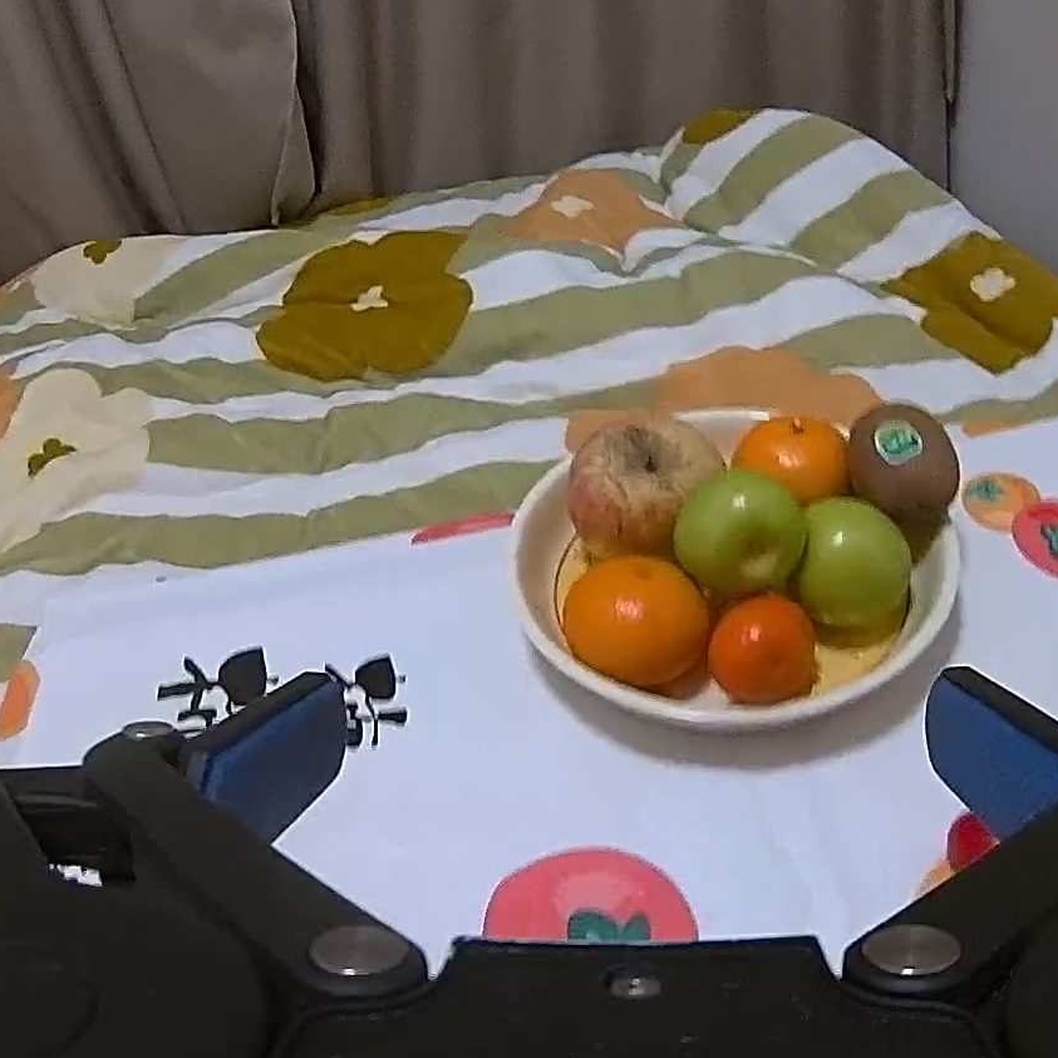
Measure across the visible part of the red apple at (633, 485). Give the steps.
True size ~ 7.1 cm
Edge pixels: (590, 553), (676, 421)
Size in pixels = sqrt((676 - 590)**2 + (553 - 421)**2) = 158 px
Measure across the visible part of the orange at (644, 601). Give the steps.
True size ~ 5.1 cm
Edge pixels: (610, 677), (663, 560)
Size in pixels = sqrt((663 - 610)**2 + (677 - 560)**2) = 128 px
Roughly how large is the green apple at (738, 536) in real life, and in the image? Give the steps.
True size ~ 5.0 cm
Edge pixels: (727, 596), (752, 471)
Size in pixels = sqrt((752 - 727)**2 + (596 - 471)**2) = 127 px
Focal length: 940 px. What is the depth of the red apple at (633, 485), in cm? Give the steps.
Distance from the camera = focal length * true size / size in pixels = 940 * 7.1 / 158 = 42.2 cm
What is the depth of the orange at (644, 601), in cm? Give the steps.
Distance from the camera = focal length * true size / size in pixels = 940 * 5.1 / 128 = 37.5 cm
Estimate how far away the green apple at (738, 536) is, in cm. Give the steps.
Distance from the camera = focal length * true size / size in pixels = 940 * 5.0 / 127 = 37.0 cm
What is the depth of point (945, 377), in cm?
85.2
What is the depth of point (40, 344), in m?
1.037
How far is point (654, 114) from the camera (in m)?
1.417
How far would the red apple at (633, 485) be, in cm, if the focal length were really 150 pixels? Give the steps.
Distance from the camera = focal length * true size / size in pixels = 150 * 7.1 / 158 = 6.7 cm
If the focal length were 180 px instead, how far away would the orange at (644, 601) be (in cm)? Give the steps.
Distance from the camera = focal length * true size / size in pixels = 180 * 5.1 / 128 = 7.2 cm
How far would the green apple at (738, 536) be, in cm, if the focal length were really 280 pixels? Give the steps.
Distance from the camera = focal length * true size / size in pixels = 280 * 5.0 / 127 = 11.0 cm
